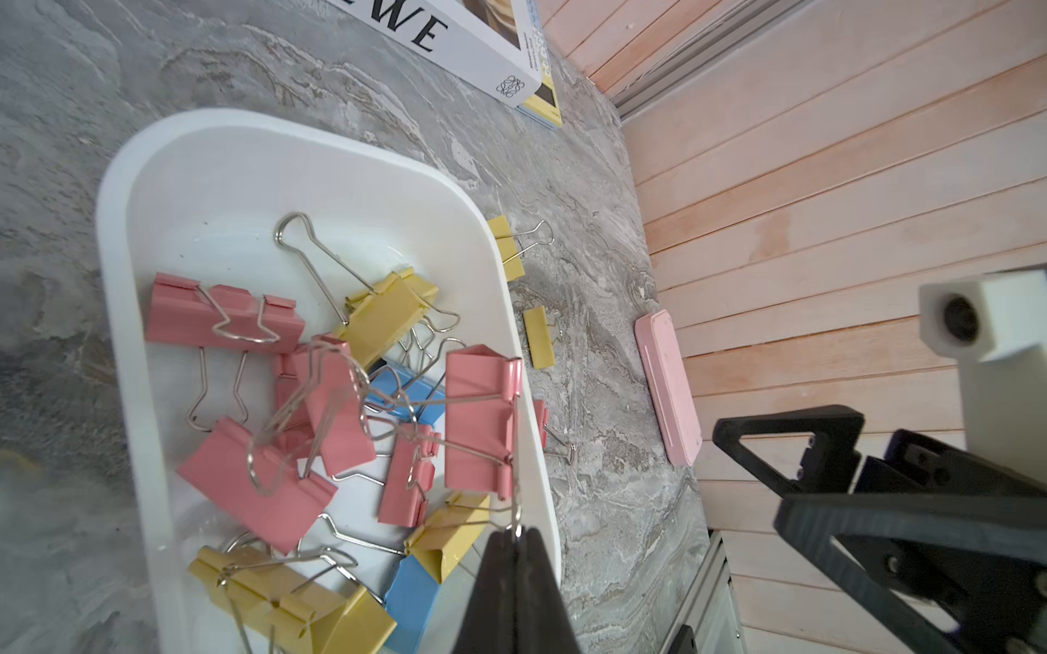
Which is at a greater distance from the camera, the blue clip @ (412, 591) or the pink clip @ (183, 312)?
A: the blue clip
B: the pink clip
A: the blue clip
how far the blue clip @ (412, 591) from the pink clip @ (183, 312)
A: 0.26 meters
B: 0.16 meters
B: 0.16 meters
